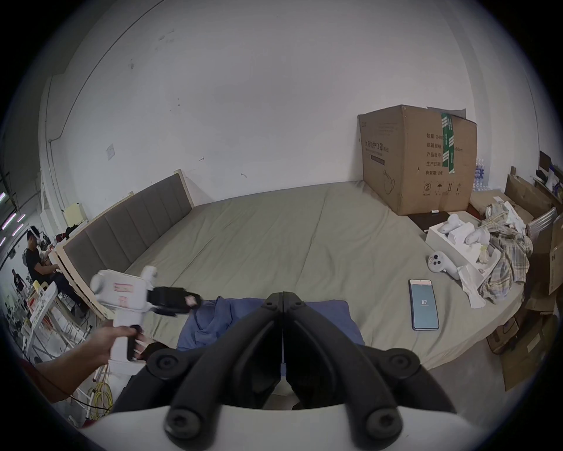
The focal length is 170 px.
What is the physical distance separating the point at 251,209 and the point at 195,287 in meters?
0.616

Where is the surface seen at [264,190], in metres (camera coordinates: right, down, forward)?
(-0.140, -0.281, 1.313)

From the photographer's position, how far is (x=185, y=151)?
118.9 centimetres

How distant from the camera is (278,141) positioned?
1108 millimetres

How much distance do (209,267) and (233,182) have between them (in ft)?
2.902

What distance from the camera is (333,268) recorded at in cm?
48.2

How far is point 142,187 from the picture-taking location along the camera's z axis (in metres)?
1.403

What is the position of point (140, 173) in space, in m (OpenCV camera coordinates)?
(-1.533, -0.564, 1.318)

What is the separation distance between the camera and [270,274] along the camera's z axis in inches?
20.23

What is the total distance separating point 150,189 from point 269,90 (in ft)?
3.612

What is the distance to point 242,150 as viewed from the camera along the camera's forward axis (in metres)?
1.161

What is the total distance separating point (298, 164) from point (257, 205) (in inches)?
17.50

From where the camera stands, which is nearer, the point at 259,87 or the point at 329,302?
the point at 329,302

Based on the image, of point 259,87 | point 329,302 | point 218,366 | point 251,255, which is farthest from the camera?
point 259,87

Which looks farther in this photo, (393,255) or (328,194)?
(328,194)

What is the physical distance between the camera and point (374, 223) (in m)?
0.635

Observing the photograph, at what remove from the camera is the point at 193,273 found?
1.891ft

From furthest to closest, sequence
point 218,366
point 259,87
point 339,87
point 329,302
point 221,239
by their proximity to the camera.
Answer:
point 259,87 > point 339,87 > point 221,239 > point 329,302 > point 218,366

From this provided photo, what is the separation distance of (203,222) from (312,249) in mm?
772

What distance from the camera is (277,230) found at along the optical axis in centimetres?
74.0

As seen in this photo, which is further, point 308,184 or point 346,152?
point 308,184

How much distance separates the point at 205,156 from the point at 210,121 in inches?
11.39

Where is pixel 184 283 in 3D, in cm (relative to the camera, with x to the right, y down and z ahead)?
(-36.7, 21.7, 53.5)
